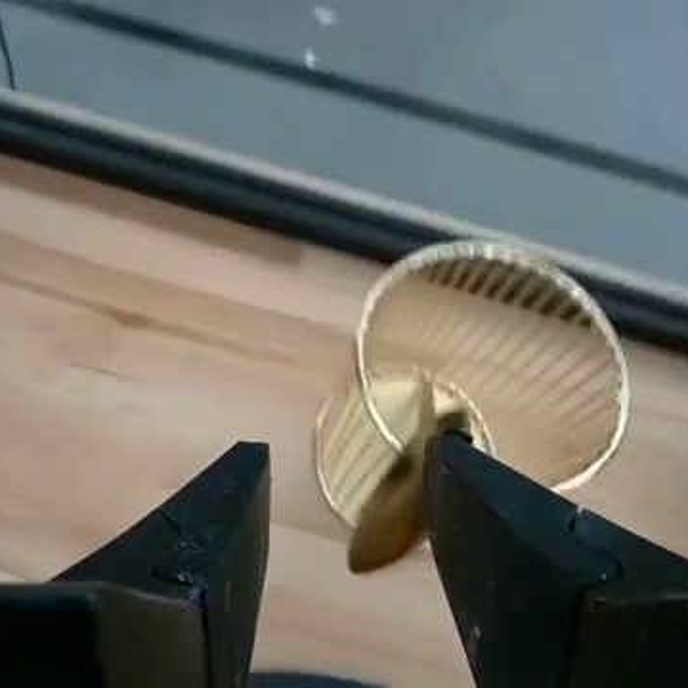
After a 10 inches push forward along its pointing axis, is the end effector still shy of the ribbed gold cup at pixel (x=492, y=373)? Return a boolean.
False

Give the lateral move that would center the gripper on the ribbed gold cup at pixel (x=492, y=373). Tell me briefly.
Best guess: 3.3 inches right.

